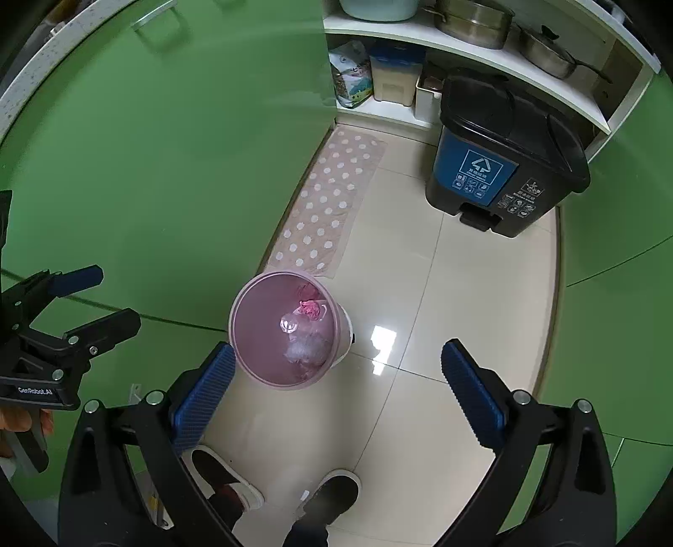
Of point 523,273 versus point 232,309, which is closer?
point 232,309

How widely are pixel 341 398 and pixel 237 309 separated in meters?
0.382

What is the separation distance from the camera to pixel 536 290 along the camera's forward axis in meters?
0.650

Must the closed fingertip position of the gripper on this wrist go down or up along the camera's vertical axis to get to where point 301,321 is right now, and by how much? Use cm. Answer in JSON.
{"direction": "down", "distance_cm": 7.6}

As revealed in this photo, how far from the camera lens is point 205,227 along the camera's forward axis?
0.444 metres

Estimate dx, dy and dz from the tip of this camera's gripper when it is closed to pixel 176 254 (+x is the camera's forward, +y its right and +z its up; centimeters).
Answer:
(25.9, -27.8, 6.8)

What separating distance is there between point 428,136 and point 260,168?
0.627 meters

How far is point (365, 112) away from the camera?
31.55 inches

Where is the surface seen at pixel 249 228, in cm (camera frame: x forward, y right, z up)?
(59.9, -21.0, 10.8)

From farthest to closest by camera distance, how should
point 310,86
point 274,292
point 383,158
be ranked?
point 383,158 → point 310,86 → point 274,292

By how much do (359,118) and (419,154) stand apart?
262 mm

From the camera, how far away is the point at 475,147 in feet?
1.486

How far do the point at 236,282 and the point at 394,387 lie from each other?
49.6 cm

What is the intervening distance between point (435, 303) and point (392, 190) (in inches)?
14.99

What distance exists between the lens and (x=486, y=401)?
6.7cm

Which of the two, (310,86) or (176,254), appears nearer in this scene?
(176,254)

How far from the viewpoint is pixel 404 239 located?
0.748 m

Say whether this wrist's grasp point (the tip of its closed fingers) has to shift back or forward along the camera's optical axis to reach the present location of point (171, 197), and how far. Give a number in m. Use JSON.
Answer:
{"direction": "forward", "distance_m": 0.206}

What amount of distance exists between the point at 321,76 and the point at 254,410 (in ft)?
3.291

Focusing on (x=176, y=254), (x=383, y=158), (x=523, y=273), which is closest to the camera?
(x=176, y=254)

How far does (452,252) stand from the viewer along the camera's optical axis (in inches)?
28.30

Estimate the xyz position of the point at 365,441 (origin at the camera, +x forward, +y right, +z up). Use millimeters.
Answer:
(598, 82, -462)

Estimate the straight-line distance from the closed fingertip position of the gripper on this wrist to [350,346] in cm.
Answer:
56.3

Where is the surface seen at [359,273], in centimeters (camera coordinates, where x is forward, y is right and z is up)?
(73.3, 6.8, -0.3)

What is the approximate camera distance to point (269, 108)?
1.563 ft

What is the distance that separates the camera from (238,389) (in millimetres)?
671

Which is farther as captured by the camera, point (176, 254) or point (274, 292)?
point (274, 292)
